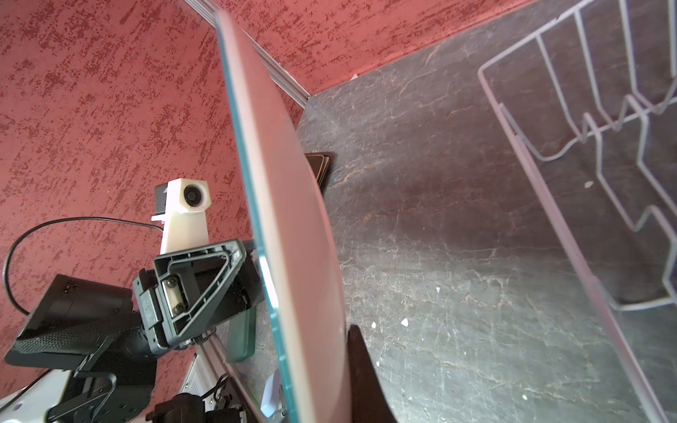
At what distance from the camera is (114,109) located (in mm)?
520

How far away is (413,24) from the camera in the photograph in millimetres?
478

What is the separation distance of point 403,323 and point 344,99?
51.7 cm

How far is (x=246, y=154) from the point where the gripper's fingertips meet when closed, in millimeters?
77

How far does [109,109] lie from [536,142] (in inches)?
30.46

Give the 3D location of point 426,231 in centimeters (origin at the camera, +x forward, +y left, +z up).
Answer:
(33.6, -13.0, -3.4)

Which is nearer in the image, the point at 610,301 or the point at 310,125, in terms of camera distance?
the point at 610,301

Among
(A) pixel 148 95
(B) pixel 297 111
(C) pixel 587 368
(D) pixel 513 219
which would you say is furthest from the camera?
(B) pixel 297 111

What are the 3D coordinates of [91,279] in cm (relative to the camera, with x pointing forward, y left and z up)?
(51.2, 52.4, -14.8)

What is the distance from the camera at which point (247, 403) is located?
1.466 ft

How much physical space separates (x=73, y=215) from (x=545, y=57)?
85.9 cm

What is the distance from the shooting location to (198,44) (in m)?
0.617

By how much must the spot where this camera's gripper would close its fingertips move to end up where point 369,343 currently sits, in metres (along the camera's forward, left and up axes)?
(0.238, -0.050, -0.130)

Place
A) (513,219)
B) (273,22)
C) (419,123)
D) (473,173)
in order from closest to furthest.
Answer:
1. (513,219)
2. (473,173)
3. (419,123)
4. (273,22)

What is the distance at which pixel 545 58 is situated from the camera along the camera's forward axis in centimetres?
31.3

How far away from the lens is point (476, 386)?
24.0 centimetres

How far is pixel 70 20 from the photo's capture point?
469 millimetres

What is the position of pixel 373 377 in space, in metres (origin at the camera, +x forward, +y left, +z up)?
(0.067, -0.011, -0.045)

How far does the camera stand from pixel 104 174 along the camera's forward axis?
516mm

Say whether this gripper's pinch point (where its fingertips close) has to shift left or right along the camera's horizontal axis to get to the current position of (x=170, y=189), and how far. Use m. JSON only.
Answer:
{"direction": "left", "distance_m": 0.164}

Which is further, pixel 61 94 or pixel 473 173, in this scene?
pixel 61 94

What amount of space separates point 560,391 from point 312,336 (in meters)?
0.278

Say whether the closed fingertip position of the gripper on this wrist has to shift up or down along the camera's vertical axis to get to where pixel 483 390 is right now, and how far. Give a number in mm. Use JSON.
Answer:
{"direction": "down", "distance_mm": 121}

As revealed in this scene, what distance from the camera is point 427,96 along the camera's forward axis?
1.405 feet

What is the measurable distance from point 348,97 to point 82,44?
0.565 metres

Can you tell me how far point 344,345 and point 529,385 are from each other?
25.4 cm
